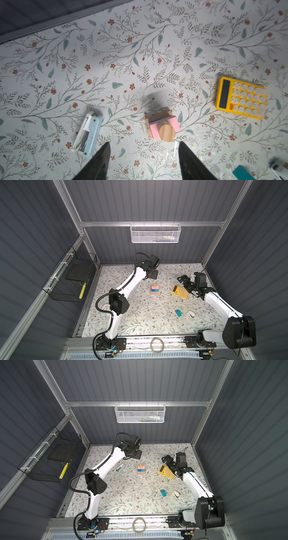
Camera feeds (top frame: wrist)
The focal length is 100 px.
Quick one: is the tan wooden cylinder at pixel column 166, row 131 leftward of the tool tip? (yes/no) No.
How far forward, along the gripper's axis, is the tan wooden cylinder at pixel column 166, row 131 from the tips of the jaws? 7.2 centimeters.
